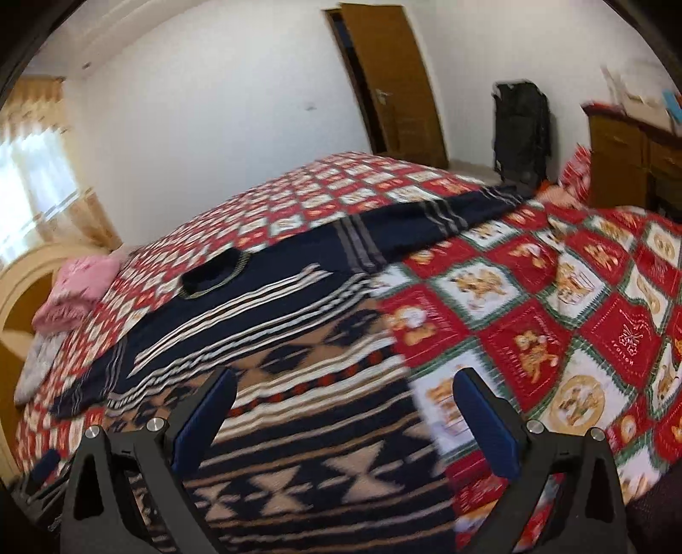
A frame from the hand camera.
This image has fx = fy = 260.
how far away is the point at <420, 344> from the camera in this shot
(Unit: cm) 24.1
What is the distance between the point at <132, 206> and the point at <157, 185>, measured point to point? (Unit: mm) 317
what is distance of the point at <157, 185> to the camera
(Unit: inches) 68.6
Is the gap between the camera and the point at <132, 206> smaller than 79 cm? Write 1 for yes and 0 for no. 0
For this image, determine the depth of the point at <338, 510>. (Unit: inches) 5.8
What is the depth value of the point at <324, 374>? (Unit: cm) 23.7
